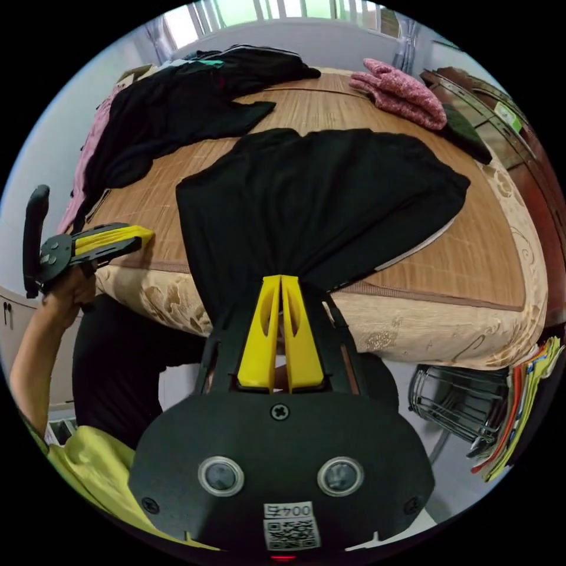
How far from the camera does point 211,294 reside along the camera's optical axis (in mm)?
172

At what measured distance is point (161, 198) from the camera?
23.5 cm

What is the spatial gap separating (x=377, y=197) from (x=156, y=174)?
0.455 metres

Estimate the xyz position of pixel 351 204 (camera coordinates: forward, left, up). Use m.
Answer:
(0.173, -0.084, 0.098)

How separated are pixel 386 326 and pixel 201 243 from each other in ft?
0.782

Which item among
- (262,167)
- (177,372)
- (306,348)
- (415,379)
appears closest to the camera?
(306,348)

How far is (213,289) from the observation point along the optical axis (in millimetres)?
173

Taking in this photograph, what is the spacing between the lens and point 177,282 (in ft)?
0.628

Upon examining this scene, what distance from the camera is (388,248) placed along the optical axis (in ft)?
0.511

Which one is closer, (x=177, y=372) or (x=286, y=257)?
(x=286, y=257)

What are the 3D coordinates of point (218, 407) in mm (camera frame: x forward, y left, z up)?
(45, 22, -41)

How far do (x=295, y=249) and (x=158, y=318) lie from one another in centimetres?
26.0

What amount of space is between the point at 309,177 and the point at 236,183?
0.322 ft

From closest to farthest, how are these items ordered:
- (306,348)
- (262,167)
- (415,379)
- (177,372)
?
(306,348) < (262,167) < (415,379) < (177,372)

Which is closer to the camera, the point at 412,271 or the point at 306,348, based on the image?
the point at 306,348

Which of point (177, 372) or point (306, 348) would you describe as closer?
point (306, 348)

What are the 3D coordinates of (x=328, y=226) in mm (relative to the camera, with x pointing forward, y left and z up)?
(171, -52, 67)

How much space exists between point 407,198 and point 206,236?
27.1 centimetres

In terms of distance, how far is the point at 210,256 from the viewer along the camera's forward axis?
180 millimetres

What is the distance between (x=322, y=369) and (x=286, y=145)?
11.39 inches

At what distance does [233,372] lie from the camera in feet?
0.201

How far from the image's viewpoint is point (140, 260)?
20.6 centimetres

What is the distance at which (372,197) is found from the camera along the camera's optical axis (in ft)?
0.563
